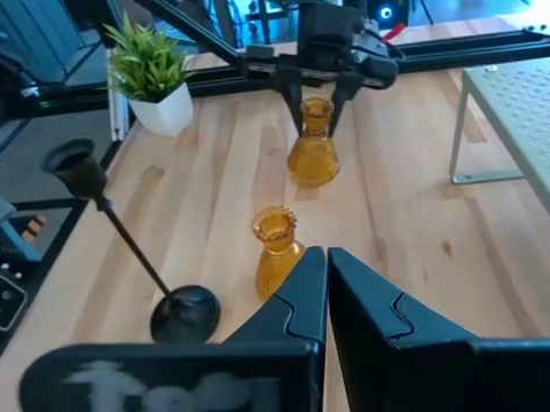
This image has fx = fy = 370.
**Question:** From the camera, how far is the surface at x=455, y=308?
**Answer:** Approximately 0.326 m

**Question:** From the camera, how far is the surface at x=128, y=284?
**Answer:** Approximately 0.415 m

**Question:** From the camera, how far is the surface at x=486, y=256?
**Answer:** Approximately 0.355 m

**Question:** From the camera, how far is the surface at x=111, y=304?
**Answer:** Approximately 0.400 m

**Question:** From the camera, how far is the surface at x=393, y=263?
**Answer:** Approximately 0.370 m

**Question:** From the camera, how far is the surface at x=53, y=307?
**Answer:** Approximately 0.412 m

